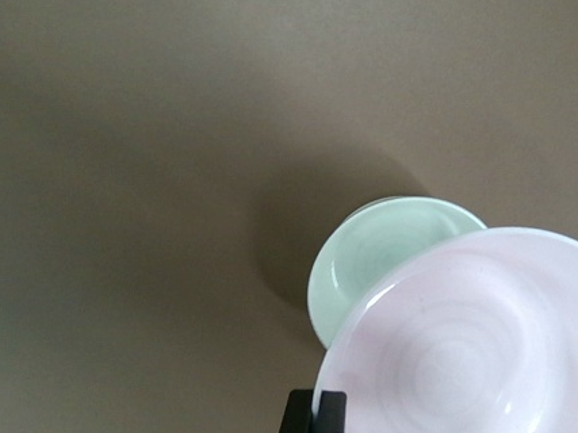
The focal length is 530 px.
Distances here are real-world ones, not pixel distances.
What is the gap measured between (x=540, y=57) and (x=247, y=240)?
0.216m

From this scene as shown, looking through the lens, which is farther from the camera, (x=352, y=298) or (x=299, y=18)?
(x=352, y=298)

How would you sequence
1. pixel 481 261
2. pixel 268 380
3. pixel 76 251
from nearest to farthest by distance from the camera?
1. pixel 481 261
2. pixel 76 251
3. pixel 268 380

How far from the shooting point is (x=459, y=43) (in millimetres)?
305

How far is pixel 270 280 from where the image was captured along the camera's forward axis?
352mm

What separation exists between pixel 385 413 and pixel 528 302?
6.8cm

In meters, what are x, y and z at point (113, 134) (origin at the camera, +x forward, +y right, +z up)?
(0.327, -0.104, 0.049)

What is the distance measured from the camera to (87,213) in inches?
13.45

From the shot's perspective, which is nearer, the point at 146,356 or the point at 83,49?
the point at 83,49

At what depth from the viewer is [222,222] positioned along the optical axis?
34.1 centimetres

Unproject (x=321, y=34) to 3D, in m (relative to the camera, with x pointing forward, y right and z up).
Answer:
(0.306, 0.019, 0.106)

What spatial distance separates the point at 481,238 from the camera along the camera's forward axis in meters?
0.163

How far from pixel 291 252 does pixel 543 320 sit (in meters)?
0.188

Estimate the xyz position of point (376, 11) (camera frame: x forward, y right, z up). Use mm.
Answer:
(301, 51, 119)

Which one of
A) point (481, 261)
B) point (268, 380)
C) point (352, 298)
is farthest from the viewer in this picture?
point (268, 380)

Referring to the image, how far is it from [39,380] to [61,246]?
0.334 feet

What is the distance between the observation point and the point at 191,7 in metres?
0.304

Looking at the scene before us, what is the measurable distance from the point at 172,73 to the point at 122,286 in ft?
0.462

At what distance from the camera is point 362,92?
1.034 ft

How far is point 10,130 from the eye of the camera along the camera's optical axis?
0.327m

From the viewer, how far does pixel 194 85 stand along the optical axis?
1.040 ft

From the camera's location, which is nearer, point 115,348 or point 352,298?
point 352,298

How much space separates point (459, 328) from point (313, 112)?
17.3cm
